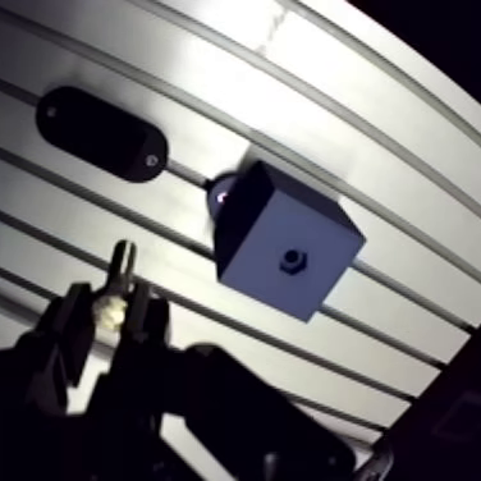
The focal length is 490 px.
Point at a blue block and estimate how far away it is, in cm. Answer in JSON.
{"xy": [289, 241], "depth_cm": 31.3}
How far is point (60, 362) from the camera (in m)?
0.13
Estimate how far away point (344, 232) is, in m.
0.31
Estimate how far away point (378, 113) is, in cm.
34.4
